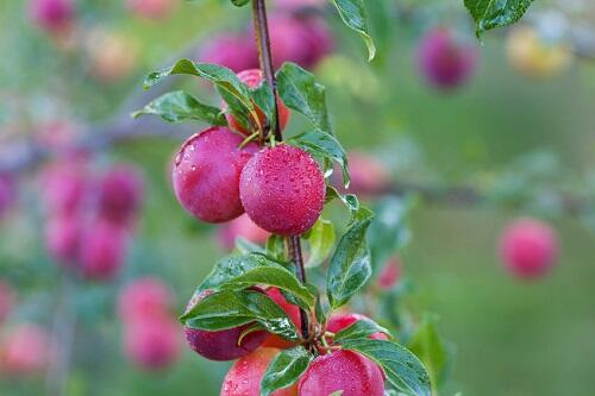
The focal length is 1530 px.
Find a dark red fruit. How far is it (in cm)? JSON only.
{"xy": [211, 174], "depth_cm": 65.9}
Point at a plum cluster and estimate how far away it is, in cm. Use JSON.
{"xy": [249, 177], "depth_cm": 63.6}
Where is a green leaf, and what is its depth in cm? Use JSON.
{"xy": [239, 313], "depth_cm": 64.2}
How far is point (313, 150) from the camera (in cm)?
65.0
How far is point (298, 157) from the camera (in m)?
0.640
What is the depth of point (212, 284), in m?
0.643
